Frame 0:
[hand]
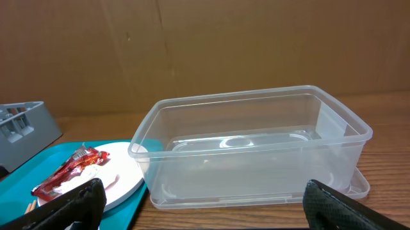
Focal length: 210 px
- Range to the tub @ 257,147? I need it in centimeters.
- 25.1 cm
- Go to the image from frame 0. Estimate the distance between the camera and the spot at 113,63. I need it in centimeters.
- 61.1 cm
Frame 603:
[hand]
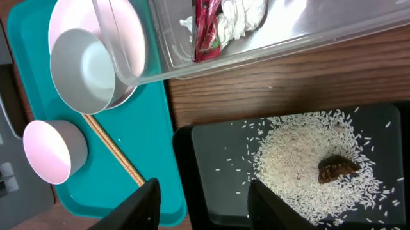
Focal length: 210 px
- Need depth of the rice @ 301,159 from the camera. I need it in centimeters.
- 26.3 cm
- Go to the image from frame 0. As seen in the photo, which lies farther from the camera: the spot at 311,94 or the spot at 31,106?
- The spot at 31,106
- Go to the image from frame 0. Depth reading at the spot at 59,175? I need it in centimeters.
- 35.3 cm
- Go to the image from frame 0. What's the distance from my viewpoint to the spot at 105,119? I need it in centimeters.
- 66.1 cm
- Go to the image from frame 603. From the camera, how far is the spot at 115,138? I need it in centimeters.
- 36.8 cm
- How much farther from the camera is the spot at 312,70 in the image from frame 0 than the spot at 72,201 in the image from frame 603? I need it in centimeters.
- 12.2 cm
